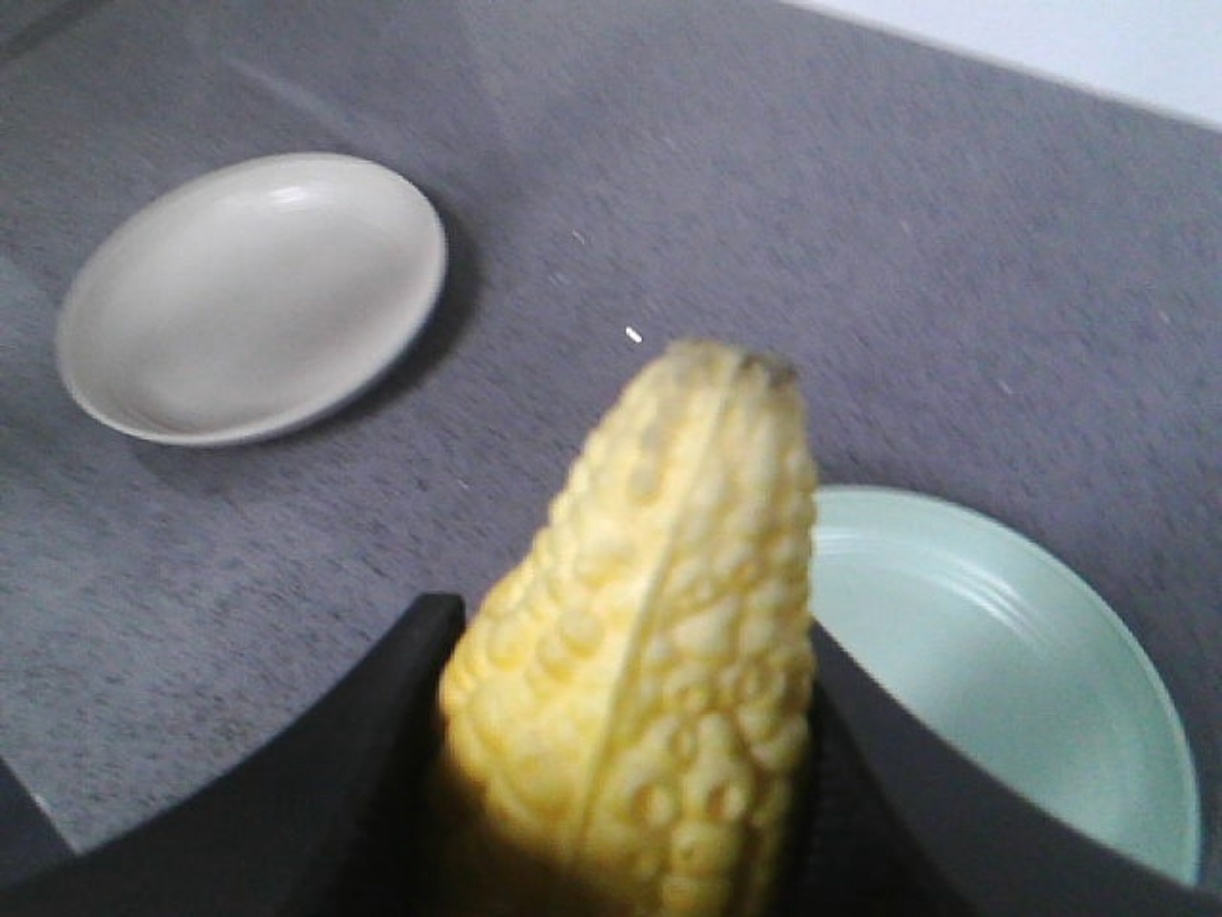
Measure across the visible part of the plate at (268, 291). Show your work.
True size ~ 19.7 cm
Edges: (68, 392), (432, 210)
Apparent size = sqrt((432 - 68)**2 + (392 - 210)**2) = 407 px
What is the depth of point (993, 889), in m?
0.061
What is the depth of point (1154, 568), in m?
0.366
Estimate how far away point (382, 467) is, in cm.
43.8
